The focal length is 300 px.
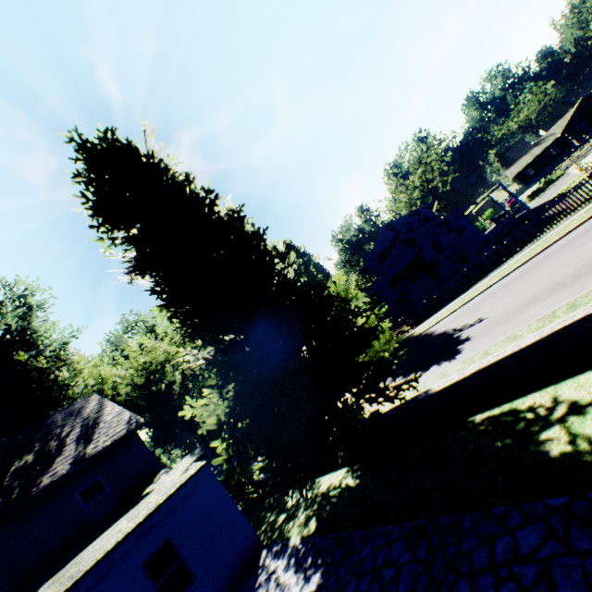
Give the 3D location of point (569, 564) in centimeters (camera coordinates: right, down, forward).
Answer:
(316, 311, 342)

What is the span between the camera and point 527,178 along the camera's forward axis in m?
65.4

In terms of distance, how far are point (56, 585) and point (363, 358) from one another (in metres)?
10.9

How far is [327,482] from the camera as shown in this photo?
10836 millimetres

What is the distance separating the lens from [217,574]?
941 centimetres

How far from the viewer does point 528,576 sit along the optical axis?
3.62 m

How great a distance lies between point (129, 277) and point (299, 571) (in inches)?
442

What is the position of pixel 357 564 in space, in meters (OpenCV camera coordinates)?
(1.25, 5.48, 6.04)

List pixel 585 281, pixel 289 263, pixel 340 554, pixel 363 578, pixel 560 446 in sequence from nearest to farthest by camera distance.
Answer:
1. pixel 560 446
2. pixel 363 578
3. pixel 340 554
4. pixel 585 281
5. pixel 289 263

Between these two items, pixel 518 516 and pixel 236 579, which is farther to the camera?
pixel 236 579

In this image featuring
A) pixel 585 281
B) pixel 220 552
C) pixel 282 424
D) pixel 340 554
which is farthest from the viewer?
pixel 220 552

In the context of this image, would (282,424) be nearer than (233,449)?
No

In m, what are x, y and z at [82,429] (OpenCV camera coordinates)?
(-11.15, 6.99, 15.48)

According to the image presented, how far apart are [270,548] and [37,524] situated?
9384 millimetres

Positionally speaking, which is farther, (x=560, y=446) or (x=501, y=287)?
(x=501, y=287)

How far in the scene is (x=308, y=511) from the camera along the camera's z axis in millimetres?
9938

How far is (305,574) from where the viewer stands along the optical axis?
23.2 ft

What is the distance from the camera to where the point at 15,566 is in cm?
1062

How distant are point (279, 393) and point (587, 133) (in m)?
83.1

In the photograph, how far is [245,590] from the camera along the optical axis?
8.60 meters

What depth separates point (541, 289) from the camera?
11.1m

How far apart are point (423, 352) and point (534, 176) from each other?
72.5 meters

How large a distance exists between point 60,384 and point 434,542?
24.2 meters
